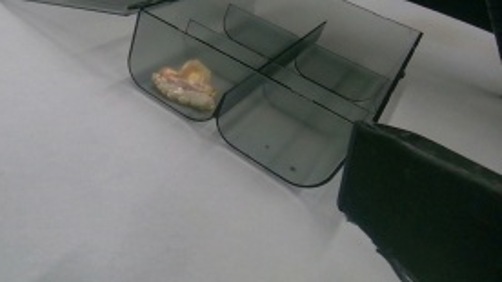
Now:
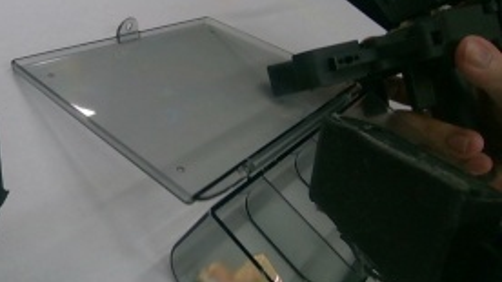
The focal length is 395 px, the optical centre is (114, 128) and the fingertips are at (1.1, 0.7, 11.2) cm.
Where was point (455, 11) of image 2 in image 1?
out of view
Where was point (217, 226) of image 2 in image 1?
[148, 17]
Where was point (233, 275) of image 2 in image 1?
[178, 72]
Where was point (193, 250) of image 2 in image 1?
[143, 54]
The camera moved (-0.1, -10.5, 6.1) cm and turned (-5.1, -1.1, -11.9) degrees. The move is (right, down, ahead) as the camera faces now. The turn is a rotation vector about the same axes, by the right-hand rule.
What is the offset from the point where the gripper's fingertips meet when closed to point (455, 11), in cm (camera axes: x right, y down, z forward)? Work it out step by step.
Same point in image 1: out of view, so can't triangulate
Depth ~ 22.6 cm
Right of the camera ~ 19.7 cm
Down from the camera ~ -6.7 cm
Offset = (right, down, depth) - fingertips = (19.7, -6.7, 22.6) - (1.1, 0.7, 11.2) = (18.6, -7.4, 11.4) cm
Between the fingers? no
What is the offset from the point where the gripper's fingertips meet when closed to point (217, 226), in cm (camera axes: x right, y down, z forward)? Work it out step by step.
Same point in image 1: (148, 17)
Lens distortion: small
With the camera's turn undone = (148, 17) rotated by (5.1, 1.1, 11.9) degrees = (183, -11)
Parallax in y = -11 - 226 = -237 px
Pixels from centre = -11 - 128 = -139 px
Depth = (focal length * move down - pixels from centre * move ahead) / parallax = (395 * (-10.5) - (-139) * 6.1) / (-237) = (-4147.5 - (-847.9)) / (-237) = -3299.6 / (-237) = 13.9 cm
Right of the camera = (x - centre x) * depth / focal length = (217 - 114) * 13.9 / 395 = 3.6 cm
Down from the camera = (y - centre y) * depth / focal length = (226 - 128) * 13.9 / 395 = 3.4 cm
Offset = (right, down, depth) - fingertips = (3.6, 3.4, 13.9) - (1.1, 0.7, 11.2) = (2.5, 2.7, 2.7) cm
Between the fingers? no
